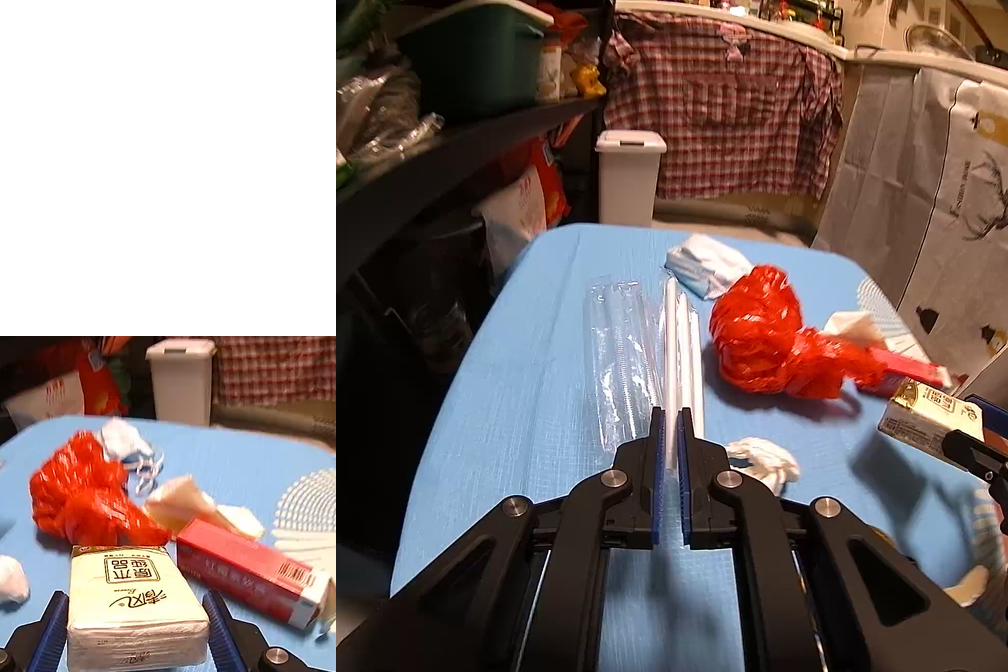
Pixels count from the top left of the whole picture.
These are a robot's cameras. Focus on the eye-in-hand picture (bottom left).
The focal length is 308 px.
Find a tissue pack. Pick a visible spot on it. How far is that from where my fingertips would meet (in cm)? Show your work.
Where the fingertips would meet: pixel (138, 608), depth ≈ 12.9 cm
Tissue pack: pixel (133, 606), depth ≈ 11.1 cm
Ahead = object depth - fingertip depth = 11.1 - 12.9 = -1.8 cm
Right of the fingertips ≈ -0.2 cm
Down from the fingertips ≈ -0.6 cm
Straight-line distance = √(ahead² + right² + down²) = √((-1.8)² + (-0.2)² + (-0.6)²) = 1.9 cm
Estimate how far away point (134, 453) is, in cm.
31.9
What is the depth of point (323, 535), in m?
0.228
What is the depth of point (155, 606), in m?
0.110
